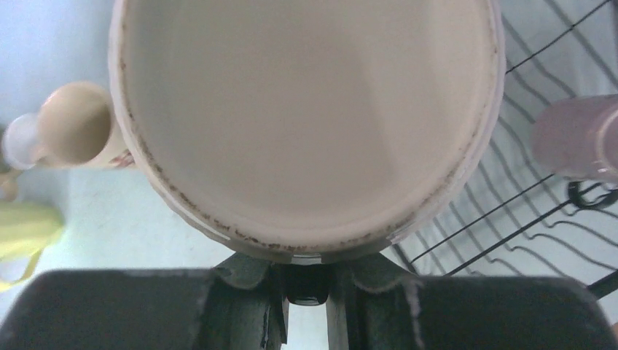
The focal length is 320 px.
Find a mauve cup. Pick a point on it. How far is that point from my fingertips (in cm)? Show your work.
Where the fingertips would meet: at (308, 210), depth ~ 14.9 cm
Mauve cup: at (577, 139), depth ~ 29.8 cm
Ahead = object depth - fingertip depth = 29.8 - 14.9 = 14.9 cm
Right of the fingertips ~ 25.7 cm
Down from the fingertips ~ -5.1 cm
Straight-line distance = sqrt(ahead**2 + right**2 + down**2) = sqrt(14.9**2 + 25.7**2 + (-5.1)**2) = 30.1 cm
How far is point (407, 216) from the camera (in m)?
0.086
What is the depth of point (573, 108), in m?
0.323
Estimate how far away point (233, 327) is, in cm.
4.2
